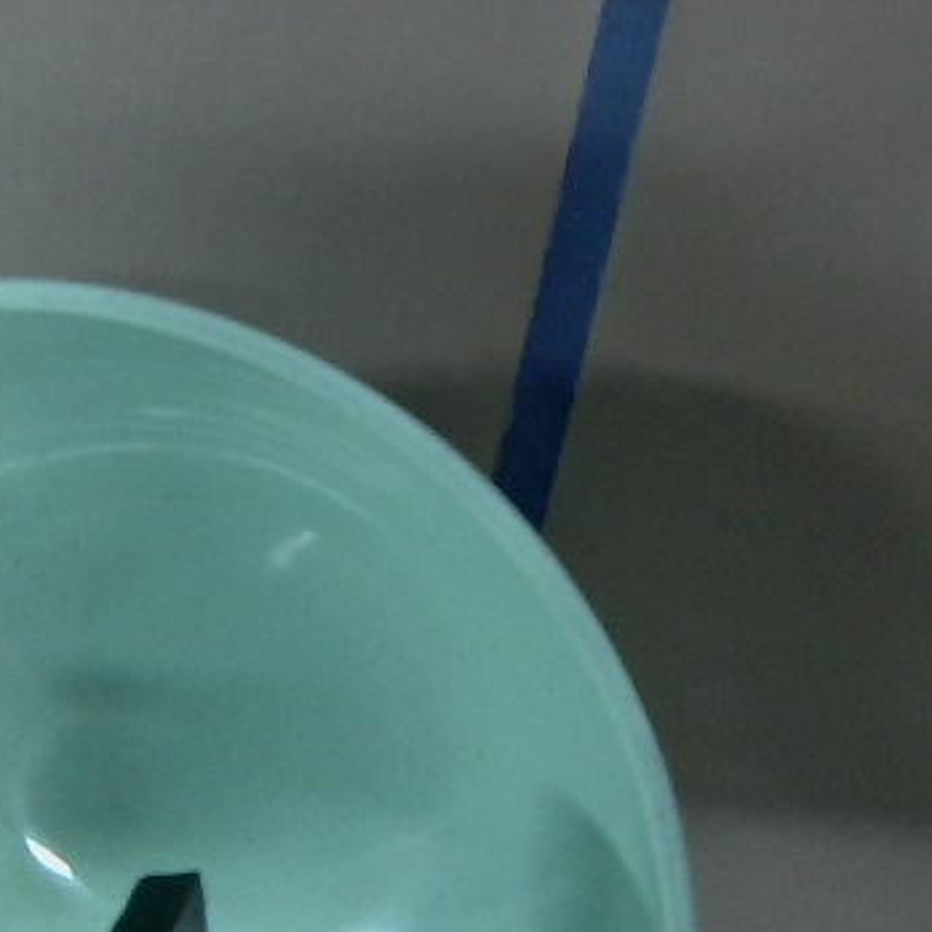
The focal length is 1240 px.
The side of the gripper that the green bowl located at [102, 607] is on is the left.
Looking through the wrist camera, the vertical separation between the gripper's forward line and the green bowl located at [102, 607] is 1 inch up.
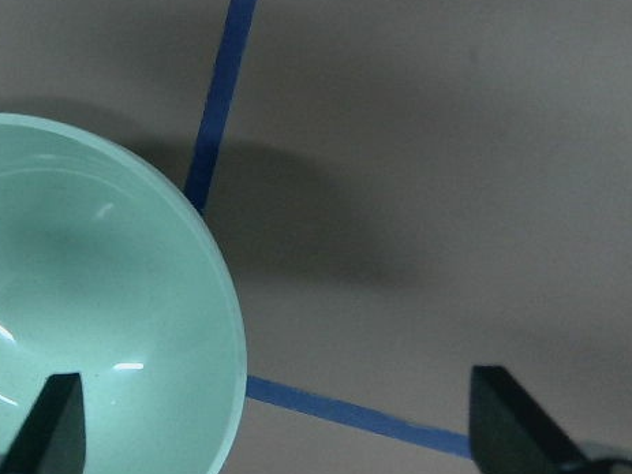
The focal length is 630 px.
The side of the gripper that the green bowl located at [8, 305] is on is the left.
